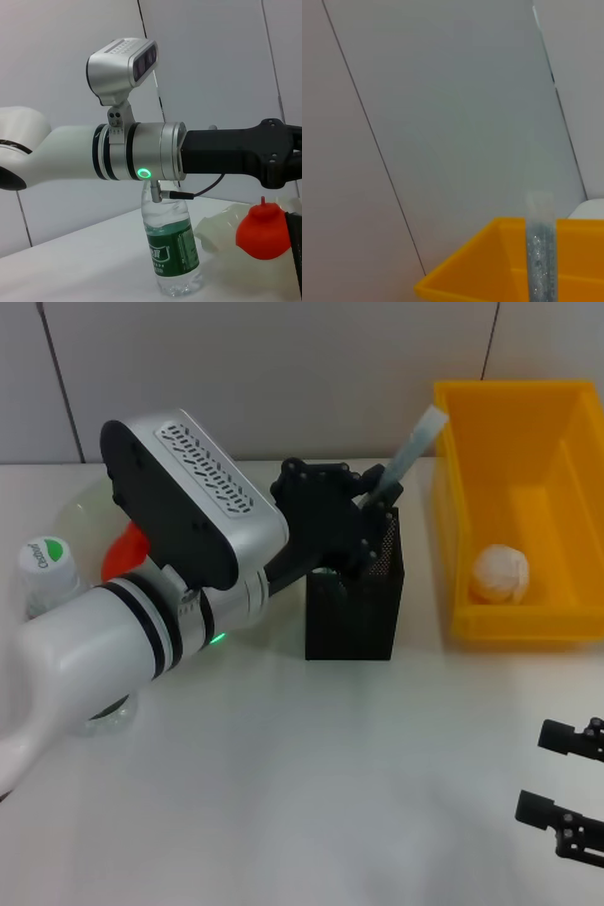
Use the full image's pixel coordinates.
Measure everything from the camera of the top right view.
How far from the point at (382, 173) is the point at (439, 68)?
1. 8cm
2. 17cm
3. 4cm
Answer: 2
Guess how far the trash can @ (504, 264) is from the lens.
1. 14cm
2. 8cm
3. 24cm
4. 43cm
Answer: 4
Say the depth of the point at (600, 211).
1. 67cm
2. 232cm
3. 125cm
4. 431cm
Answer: 1
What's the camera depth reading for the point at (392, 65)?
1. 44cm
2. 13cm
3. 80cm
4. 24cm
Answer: 1
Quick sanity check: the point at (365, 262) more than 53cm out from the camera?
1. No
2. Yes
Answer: 1
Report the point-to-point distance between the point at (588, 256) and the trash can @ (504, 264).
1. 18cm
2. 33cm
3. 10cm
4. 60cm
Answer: 3
